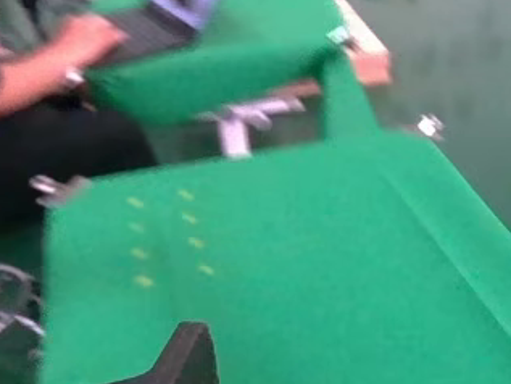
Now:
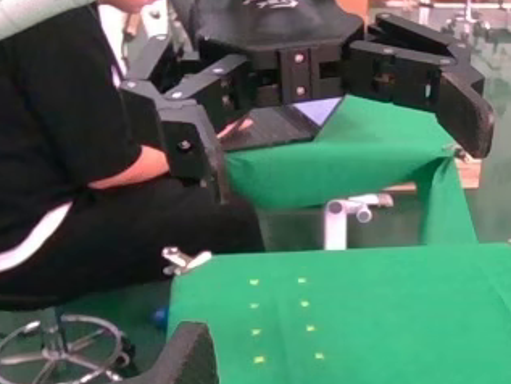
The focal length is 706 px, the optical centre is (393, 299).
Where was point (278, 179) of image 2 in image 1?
[161, 93]
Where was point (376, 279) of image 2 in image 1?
[266, 184]
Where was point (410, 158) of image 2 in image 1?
[299, 54]
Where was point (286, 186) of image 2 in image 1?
[170, 99]
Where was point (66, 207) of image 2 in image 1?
out of view
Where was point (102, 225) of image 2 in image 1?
out of view
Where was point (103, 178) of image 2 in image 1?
out of view
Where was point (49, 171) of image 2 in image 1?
out of view
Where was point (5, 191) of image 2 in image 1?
out of view
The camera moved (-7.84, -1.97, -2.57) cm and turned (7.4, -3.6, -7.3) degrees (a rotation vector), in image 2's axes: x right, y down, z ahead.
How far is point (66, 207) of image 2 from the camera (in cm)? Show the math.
In image 1: out of view, so can't triangulate
Depth by eye ≈ 124.9 cm
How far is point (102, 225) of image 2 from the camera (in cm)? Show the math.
In image 1: out of view, so can't triangulate
Depth by eye ≈ 127.3 cm
